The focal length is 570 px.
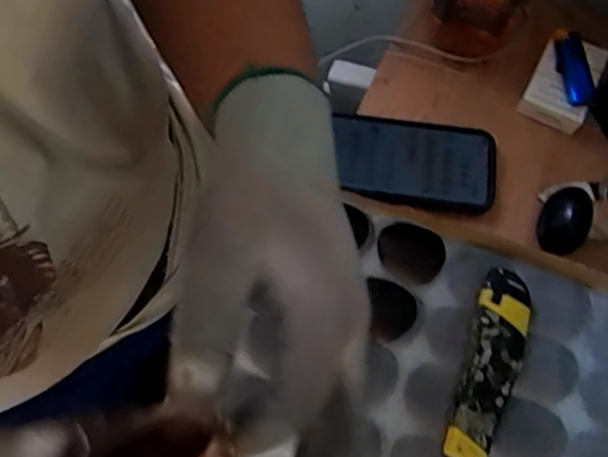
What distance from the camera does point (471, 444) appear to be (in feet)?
1.315

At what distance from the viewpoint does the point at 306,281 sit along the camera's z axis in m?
0.215

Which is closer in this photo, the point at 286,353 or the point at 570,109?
the point at 286,353

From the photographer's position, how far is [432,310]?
17.98 inches

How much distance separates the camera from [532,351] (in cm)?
44.2

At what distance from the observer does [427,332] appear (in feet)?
1.482

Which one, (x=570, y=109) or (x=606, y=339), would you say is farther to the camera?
(x=570, y=109)

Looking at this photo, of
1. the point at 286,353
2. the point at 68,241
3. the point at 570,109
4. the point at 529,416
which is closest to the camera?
the point at 286,353

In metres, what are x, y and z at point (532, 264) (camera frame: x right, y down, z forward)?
(0.183, 0.029, 0.463)

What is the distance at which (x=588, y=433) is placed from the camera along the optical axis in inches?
16.59

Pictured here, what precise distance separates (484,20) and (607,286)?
259 millimetres

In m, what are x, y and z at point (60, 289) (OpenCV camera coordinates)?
(-0.134, 0.034, 0.309)

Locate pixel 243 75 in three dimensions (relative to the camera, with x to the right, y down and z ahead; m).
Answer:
(-0.028, -0.070, 0.262)

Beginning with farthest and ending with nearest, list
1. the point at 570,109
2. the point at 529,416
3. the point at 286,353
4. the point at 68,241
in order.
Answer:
the point at 570,109, the point at 529,416, the point at 68,241, the point at 286,353

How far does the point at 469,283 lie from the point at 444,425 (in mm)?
113

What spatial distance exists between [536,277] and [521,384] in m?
0.086

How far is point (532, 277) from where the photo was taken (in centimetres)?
45.9

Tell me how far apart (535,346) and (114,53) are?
1.205ft

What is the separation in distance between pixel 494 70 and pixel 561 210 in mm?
166

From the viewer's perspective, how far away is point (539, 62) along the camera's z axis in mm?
554

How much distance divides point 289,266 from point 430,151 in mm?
345

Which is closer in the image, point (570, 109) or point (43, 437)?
point (43, 437)

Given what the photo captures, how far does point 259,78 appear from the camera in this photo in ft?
0.853
